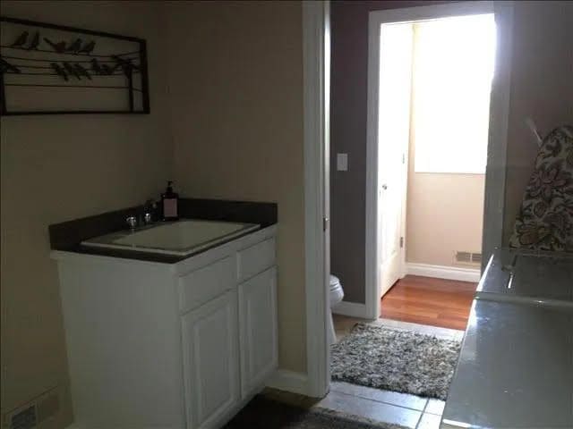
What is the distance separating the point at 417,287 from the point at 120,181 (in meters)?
2.73

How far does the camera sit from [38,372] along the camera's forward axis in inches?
80.9

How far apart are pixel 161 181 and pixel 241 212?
423 millimetres

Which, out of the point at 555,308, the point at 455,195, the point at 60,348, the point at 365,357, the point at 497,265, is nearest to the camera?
the point at 555,308

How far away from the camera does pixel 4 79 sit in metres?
1.84

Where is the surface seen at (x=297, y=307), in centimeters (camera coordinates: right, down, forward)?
(5, 44, 260)

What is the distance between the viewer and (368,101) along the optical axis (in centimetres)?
345

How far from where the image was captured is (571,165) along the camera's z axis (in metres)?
1.92

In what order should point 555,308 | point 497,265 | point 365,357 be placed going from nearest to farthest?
1. point 555,308
2. point 497,265
3. point 365,357

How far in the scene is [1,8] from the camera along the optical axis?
182 cm

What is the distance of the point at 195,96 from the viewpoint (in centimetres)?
262

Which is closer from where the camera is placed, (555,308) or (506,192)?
(555,308)

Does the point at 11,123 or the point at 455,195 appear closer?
the point at 11,123

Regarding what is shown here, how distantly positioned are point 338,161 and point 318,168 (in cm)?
122

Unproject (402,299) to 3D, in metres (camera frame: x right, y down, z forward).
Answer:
(0.86, 0.64, 4.08)

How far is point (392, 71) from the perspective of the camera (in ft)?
12.4

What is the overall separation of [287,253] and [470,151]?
92.7 inches

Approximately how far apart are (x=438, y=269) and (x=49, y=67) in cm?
347

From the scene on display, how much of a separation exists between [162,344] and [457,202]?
10.1 feet

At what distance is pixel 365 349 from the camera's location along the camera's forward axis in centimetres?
315

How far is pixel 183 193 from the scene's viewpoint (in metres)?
2.74

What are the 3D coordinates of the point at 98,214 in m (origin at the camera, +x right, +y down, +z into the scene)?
(-0.78, 0.00, 2.28)

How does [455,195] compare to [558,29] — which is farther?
[455,195]
